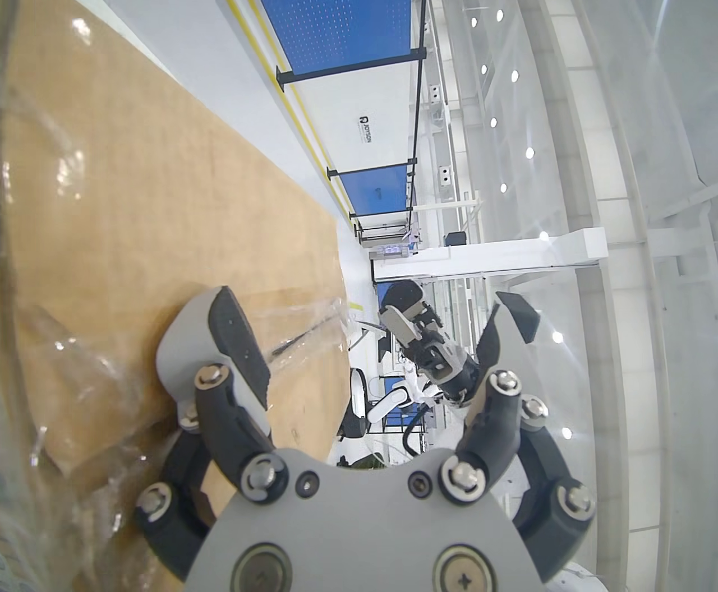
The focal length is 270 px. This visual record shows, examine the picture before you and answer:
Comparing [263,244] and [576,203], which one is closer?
[263,244]

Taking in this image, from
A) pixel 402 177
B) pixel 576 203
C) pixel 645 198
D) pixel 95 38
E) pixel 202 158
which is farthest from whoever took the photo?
pixel 576 203

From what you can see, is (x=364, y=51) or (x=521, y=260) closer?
(x=364, y=51)

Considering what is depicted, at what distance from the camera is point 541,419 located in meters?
0.075

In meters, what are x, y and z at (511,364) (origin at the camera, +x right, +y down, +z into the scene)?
(0.049, 0.023, 0.090)

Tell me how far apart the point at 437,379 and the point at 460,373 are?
2.7cm

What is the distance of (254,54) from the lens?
171.3 cm

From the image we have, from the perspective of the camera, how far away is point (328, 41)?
181.9 cm

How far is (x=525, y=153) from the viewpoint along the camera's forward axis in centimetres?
710.6

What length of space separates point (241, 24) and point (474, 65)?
8.261 meters

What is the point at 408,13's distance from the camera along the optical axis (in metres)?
1.632

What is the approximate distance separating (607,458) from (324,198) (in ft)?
23.088

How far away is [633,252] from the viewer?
522.4 cm

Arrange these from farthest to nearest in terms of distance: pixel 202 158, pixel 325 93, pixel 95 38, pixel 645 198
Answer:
1. pixel 645 198
2. pixel 325 93
3. pixel 202 158
4. pixel 95 38

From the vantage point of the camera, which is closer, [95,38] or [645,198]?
[95,38]

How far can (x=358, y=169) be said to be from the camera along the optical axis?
3486 mm

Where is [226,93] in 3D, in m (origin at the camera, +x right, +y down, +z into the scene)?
(-0.769, -1.122, 1.415)

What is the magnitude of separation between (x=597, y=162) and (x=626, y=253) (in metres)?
2.277

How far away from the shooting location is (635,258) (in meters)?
5.183

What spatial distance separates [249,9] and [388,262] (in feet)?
19.241

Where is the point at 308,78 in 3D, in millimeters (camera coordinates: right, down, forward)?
(-471, -1790, 2125)

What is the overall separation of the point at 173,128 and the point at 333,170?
377.8 centimetres

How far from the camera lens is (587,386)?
550.5cm
